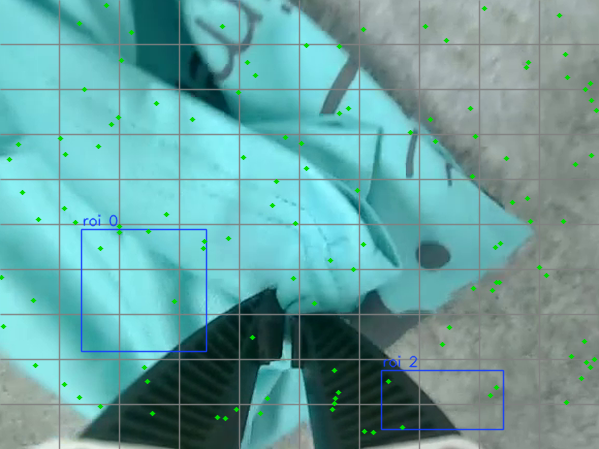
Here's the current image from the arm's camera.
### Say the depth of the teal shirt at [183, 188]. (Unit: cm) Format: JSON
{"estimate_cm": 12.4}

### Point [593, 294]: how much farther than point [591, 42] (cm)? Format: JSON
{"estimate_cm": 2.6}

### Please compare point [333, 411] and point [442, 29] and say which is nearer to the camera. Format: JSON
{"estimate": "point [333, 411]"}

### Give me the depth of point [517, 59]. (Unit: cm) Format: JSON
{"estimate_cm": 13.7}

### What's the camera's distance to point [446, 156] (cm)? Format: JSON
{"estimate_cm": 13.5}

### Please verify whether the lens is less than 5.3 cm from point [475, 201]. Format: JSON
{"estimate": false}

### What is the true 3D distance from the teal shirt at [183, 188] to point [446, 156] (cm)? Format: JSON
{"estimate_cm": 7.5}

